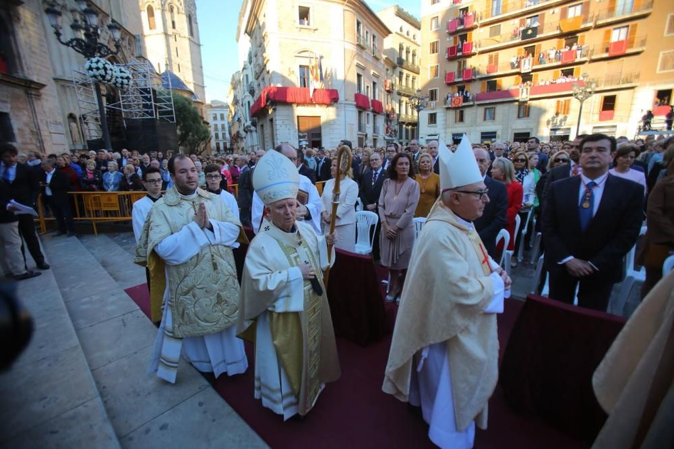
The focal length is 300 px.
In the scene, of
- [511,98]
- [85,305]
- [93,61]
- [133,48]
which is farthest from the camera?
[511,98]

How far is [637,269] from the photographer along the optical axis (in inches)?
135

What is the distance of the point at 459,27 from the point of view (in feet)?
104

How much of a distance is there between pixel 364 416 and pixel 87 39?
11.0 metres

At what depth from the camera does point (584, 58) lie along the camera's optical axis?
2633 centimetres

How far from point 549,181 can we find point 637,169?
1643mm

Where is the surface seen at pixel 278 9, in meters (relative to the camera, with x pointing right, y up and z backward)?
(-4.42, 16.08, -22.39)

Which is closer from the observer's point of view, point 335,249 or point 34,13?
point 335,249

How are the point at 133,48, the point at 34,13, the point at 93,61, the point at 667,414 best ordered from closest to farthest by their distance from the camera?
1. the point at 667,414
2. the point at 93,61
3. the point at 34,13
4. the point at 133,48

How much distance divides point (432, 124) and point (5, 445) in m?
38.5

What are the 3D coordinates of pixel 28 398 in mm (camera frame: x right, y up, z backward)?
(-2462, -1391, -2387)

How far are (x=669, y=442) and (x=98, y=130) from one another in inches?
963

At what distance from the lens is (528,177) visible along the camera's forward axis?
219 inches

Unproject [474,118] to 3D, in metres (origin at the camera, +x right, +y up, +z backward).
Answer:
(14.74, 11.28, -31.97)

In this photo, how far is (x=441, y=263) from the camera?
68.4 inches

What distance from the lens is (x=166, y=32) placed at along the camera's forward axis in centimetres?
4725

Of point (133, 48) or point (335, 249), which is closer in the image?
point (335, 249)

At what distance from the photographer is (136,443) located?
219 cm

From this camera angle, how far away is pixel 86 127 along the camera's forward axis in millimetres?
16984

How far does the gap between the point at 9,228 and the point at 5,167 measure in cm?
172

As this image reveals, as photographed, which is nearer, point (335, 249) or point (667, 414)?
point (667, 414)

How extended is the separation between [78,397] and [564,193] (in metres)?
4.53

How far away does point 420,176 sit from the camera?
4.84 meters
